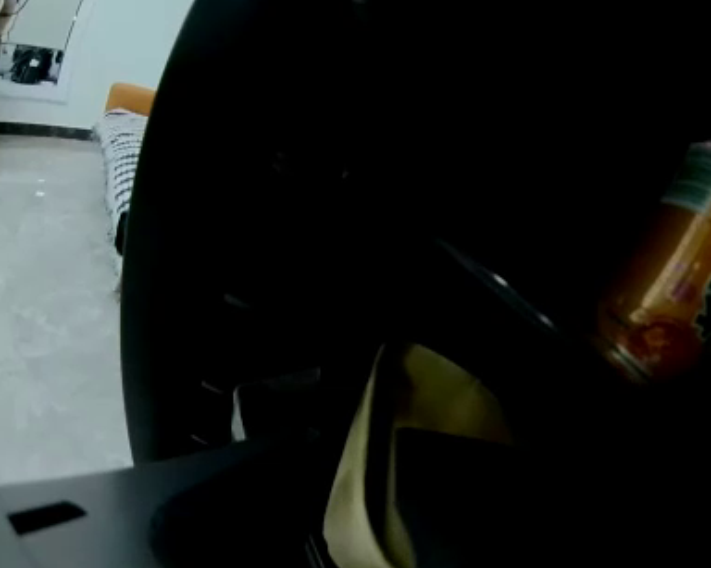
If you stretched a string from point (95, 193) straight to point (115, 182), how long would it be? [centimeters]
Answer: 88.5 cm
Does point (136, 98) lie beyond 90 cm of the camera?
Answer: Yes
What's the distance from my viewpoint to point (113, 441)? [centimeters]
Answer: 40.0 cm
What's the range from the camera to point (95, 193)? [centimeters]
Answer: 105.6 cm
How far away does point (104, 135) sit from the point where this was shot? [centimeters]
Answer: 83.4 cm
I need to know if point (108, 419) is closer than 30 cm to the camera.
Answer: No
